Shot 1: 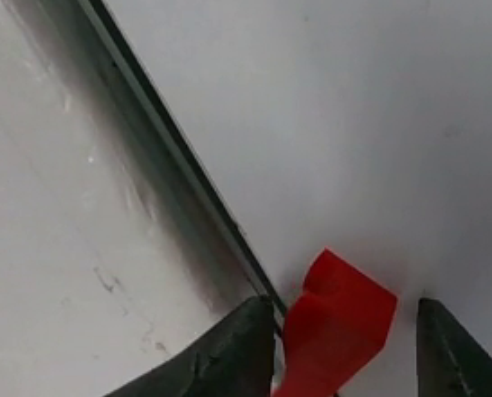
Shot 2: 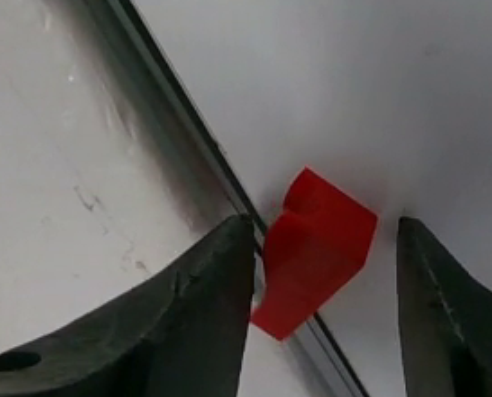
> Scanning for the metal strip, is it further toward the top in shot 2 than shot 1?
yes
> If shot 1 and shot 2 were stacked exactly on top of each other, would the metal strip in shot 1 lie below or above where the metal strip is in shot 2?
below
